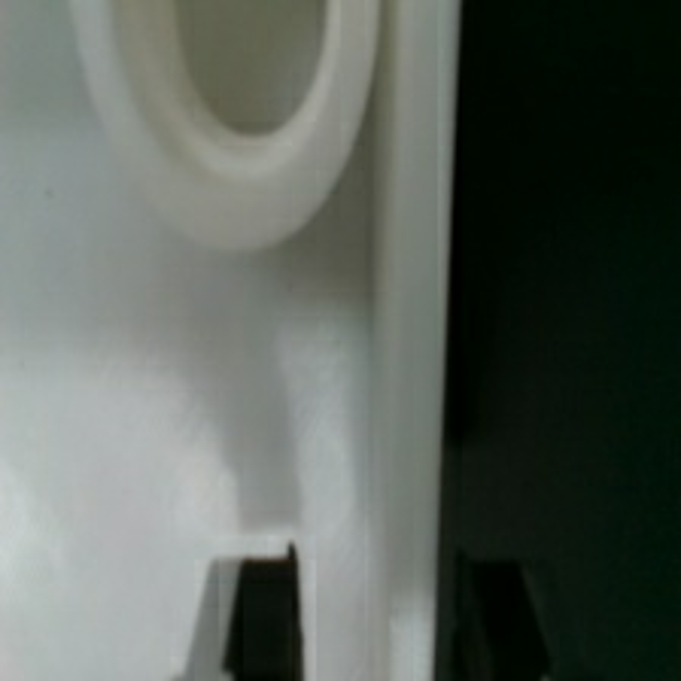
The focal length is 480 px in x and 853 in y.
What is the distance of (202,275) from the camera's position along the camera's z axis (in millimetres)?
88

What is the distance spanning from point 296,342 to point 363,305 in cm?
1.3

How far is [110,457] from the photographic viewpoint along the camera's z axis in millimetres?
94

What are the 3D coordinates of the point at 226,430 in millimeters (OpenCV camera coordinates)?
(-23, 11, 94)

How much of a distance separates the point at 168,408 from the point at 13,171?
35 mm

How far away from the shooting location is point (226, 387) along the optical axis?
93 mm

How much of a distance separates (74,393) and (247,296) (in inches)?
1.36

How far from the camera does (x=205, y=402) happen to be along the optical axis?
0.093 metres

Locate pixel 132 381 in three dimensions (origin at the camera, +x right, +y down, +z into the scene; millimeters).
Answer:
(-40, 5, 91)

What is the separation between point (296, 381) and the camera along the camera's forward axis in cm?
9.3

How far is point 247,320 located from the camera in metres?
0.090

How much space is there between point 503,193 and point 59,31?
7.9 cm

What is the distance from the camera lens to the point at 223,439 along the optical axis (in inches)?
3.72

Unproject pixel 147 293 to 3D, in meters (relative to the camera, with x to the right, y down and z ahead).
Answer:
(-0.036, -0.004, 0.088)

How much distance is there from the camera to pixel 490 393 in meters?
0.099

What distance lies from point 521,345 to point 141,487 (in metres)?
0.078

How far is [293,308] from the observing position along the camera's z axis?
3.55 inches

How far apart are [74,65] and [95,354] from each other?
0.029 metres
